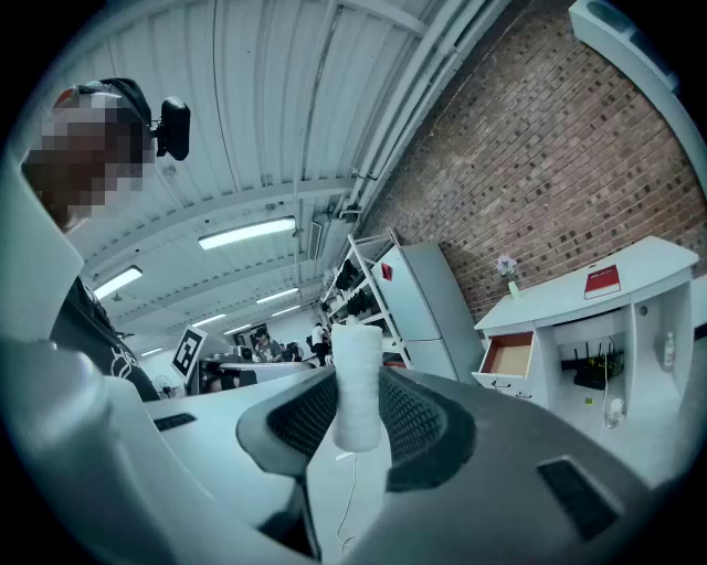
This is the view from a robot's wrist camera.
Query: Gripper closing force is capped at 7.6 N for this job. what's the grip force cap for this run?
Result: The cap is 7.6 N.
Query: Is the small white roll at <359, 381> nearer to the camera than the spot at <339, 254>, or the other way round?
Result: small white roll at <359, 381>
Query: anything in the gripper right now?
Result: Yes, a white roll-shaped object appears to be held between the dark textured fingers.
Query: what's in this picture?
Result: A fisheye wrist view of a large workshop-like room with a brick wall, a white desk with an open drawer, a fridge-like cabinet, shelving, and people around.
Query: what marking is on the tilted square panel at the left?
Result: It has a black and white fiducial-style square pattern.
